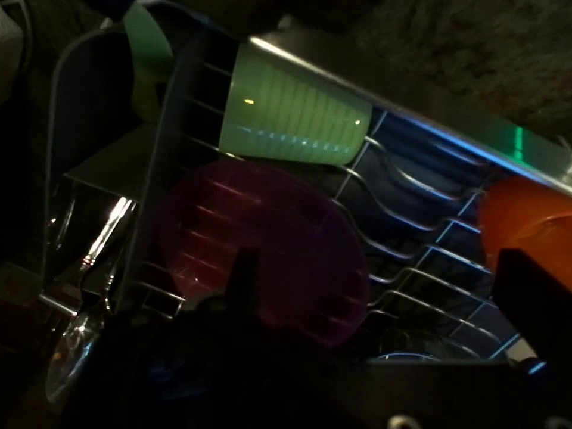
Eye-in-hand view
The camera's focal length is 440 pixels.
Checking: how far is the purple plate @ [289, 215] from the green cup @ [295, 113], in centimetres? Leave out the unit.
12.8

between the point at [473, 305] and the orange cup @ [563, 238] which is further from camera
point at [473, 305]

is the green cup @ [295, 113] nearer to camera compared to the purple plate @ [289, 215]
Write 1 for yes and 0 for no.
1

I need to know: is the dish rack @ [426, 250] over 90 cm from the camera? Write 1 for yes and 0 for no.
0

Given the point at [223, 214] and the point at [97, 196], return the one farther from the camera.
point at [223, 214]

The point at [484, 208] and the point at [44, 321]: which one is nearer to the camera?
point at [484, 208]

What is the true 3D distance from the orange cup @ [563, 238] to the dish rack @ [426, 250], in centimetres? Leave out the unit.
11.4

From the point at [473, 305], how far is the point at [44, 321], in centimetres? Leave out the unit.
46.2

